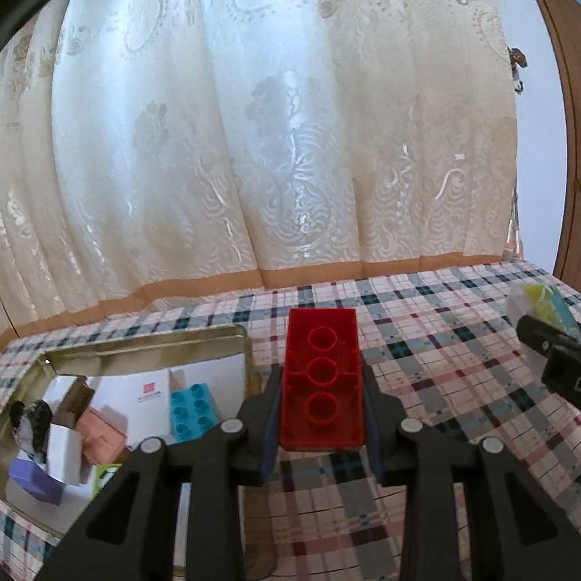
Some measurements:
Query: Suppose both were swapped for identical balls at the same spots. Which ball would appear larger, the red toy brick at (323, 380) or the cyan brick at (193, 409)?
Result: the red toy brick
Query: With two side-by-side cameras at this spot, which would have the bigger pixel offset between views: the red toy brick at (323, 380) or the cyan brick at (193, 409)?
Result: the red toy brick
